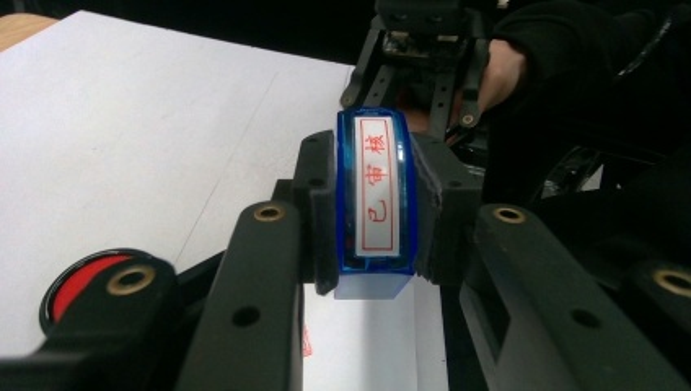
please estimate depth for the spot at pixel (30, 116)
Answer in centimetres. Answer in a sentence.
The estimated depth of the spot at pixel (30, 116) from the camera is 33.6 centimetres.
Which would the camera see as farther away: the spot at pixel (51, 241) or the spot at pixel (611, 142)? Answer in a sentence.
Comparing the spot at pixel (51, 241) with the spot at pixel (611, 142), the object at greater depth is the spot at pixel (611, 142).
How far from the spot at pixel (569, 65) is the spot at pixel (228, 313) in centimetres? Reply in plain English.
Straight-line distance, the spot at pixel (228, 313) to the spot at pixel (569, 65): 30.5 centimetres.
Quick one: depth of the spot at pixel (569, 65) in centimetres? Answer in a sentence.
The depth of the spot at pixel (569, 65) is 26.5 centimetres.
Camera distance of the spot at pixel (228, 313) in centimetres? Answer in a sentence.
Measured from the camera, the spot at pixel (228, 313) is 5.1 centimetres away.
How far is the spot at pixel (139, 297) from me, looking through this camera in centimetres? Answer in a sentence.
Seen from the camera, the spot at pixel (139, 297) lies at a depth of 5.5 centimetres.
